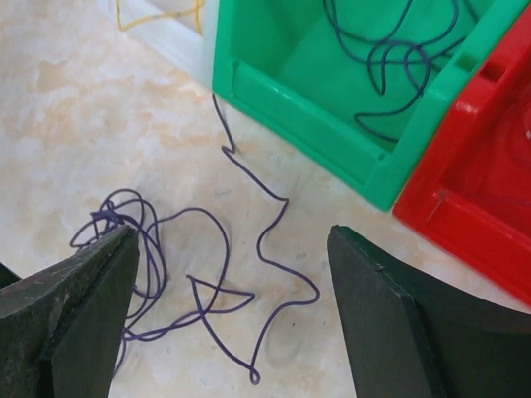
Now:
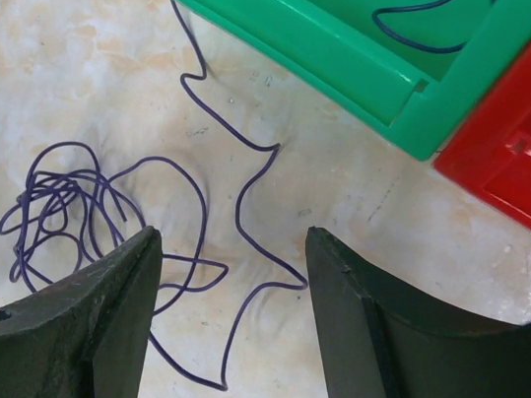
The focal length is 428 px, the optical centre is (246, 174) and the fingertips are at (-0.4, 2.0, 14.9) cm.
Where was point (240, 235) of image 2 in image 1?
[257, 270]
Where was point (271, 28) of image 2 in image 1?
[287, 118]
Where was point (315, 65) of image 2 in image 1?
[315, 143]
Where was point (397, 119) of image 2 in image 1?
[368, 179]
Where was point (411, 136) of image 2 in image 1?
[377, 191]
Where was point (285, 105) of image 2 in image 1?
[291, 176]
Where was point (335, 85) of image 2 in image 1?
[328, 157]
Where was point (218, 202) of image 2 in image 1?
[237, 245]
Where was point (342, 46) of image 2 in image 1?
[334, 132]
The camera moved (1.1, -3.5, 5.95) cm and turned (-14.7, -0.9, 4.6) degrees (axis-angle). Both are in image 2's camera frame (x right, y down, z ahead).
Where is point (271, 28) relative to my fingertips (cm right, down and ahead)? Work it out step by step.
In image 1: (287, 118)
Lens distortion: small
Corrected for the turn = (287, 118) rotated by (14.7, 0.9, -4.6) degrees = (287, -4)
Parallax in y = -4 - 28 = -32 px
Pixels from centre = -4 - 174 = -178 px
Depth = (focal length * move down - pixels from centre * move ahead) / parallax = (428 * (-3.5) - (-178) * 5.95) / (-32) = (-1498 - (-1059.1)) / (-32) = -438.9 / (-32) = 13.7 cm
Right of the camera = (x - centre x) * depth / focal length = (271 - 246) * 13.7 / 428 = 0.8 cm
Down from the camera = (y - centre y) * depth / focal length = (28 - 174) * 13.7 / 428 = -4.7 cm
From the fingertips = (right, down, depth) - fingertips = (0.8, -4.7, 13.7) - (-0.4, 2.0, 14.9) = (1.2, -6.7, -1.2) cm
Between the fingers? no
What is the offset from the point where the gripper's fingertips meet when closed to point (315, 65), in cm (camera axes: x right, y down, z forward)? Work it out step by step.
In image 1: (315, 143)
Lens distortion: small
Corrected for the turn = (315, 143) rotated by (14.7, 0.9, -4.6) degrees = (319, 22)
Parallax in y = 22 - 65 = -43 px
Pixels from centre = 22 - 174 = -152 px
Depth = (focal length * move down - pixels from centre * move ahead) / parallax = (428 * (-3.5) - (-152) * 5.95) / (-43) = (-1498 - (-904.4)) / (-43) = -593.6 / (-43) = 13.8 cm
Right of the camera = (x - centre x) * depth / focal length = (315 - 246) * 13.8 / 428 = 2.2 cm
Down from the camera = (y - centre y) * depth / focal length = (65 - 174) * 13.8 / 428 = -3.5 cm
From the fingertips = (right, down, depth) - fingertips = (2.2, -3.5, 13.8) - (-0.4, 2.0, 14.9) = (2.6, -5.5, -1.1) cm
Between the fingers? no
